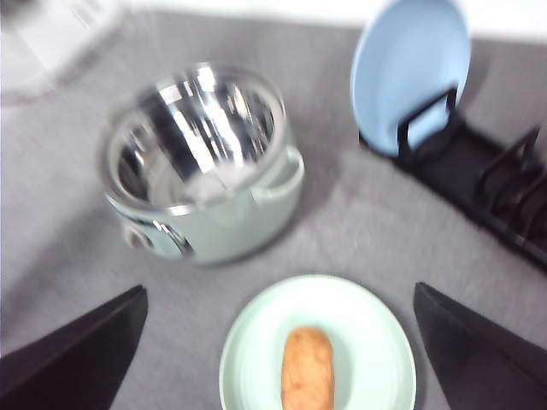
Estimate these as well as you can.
Q: Identify the one closer to the camera: the spot at pixel (215, 202) or the spot at pixel (371, 70).
[A] the spot at pixel (371, 70)
[B] the spot at pixel (215, 202)
A: B
Q: What is the distance between the camera and the spot at pixel (235, 380)?
[A] 415mm
[B] 272mm
[C] 116mm
[D] 178mm
A: A
Q: What's the spatial distance between the spot at pixel (371, 70) and the spot at pixel (215, 202)?
[A] 106mm
[B] 166mm
[C] 258mm
A: C
